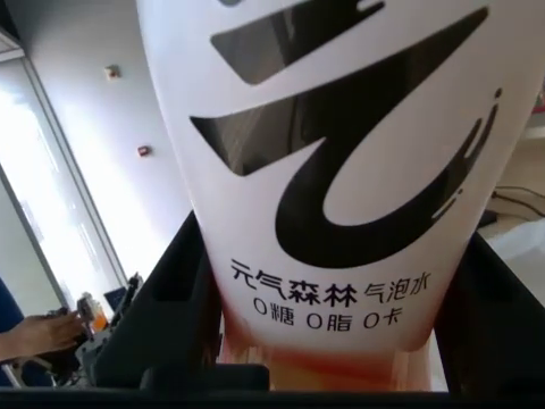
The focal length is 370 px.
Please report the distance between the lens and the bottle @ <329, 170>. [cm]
Roughly 5.5cm.
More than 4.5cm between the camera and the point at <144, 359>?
yes
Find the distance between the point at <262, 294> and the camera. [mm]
Around 74mm.
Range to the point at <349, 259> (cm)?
That's 6.4cm.
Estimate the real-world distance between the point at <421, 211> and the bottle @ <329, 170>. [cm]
Approximately 1.8cm.
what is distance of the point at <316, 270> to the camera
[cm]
The point at <316, 270> sits about 6.6cm away.
